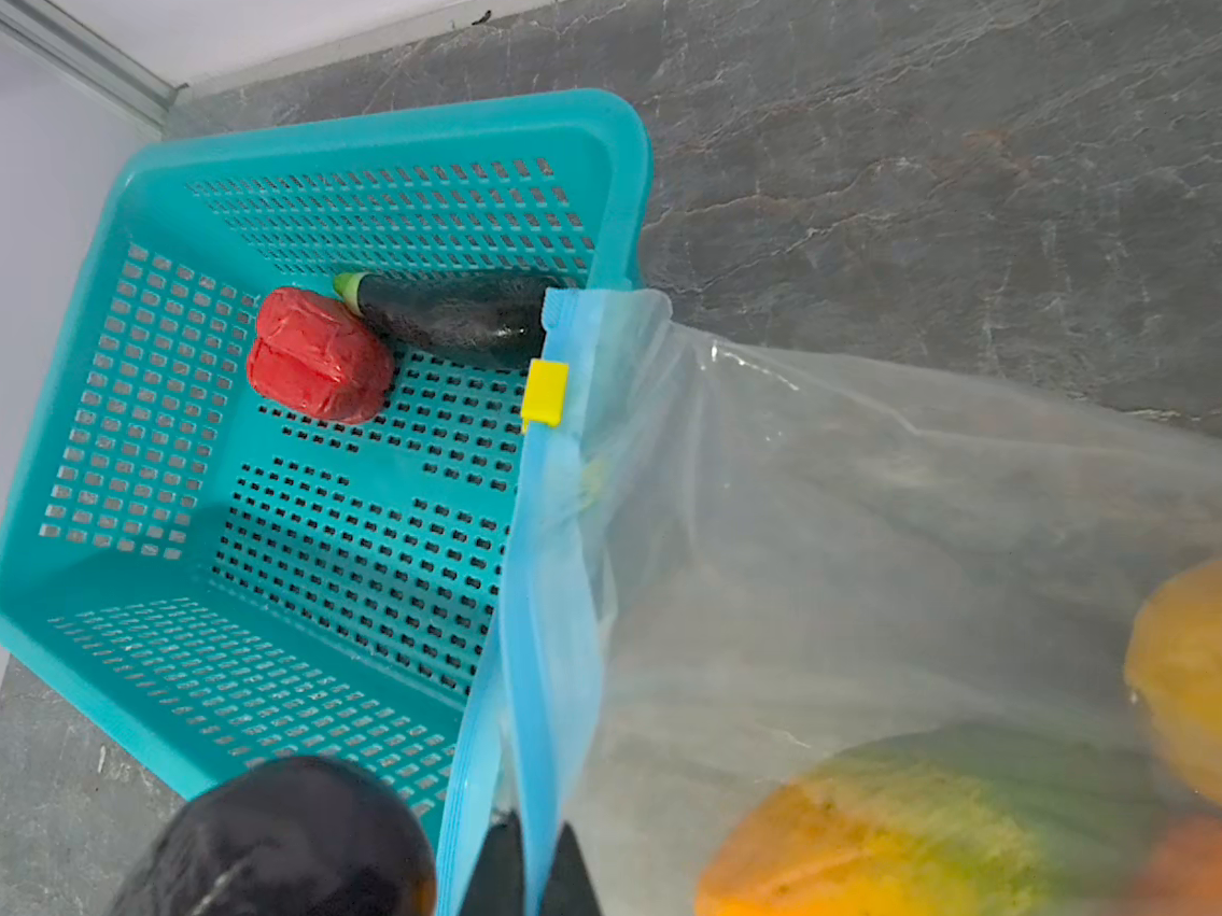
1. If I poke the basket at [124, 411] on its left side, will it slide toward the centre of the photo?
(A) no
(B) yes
(B)
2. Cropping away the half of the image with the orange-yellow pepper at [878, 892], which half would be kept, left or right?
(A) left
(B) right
(A)
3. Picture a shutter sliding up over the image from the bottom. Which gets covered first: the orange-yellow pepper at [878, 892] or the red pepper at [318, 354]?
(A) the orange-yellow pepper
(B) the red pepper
(A)
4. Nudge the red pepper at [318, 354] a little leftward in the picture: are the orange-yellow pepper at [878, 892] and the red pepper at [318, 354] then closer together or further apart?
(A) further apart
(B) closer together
(A)
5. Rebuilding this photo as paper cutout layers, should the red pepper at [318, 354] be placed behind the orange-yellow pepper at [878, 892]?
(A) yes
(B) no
(A)
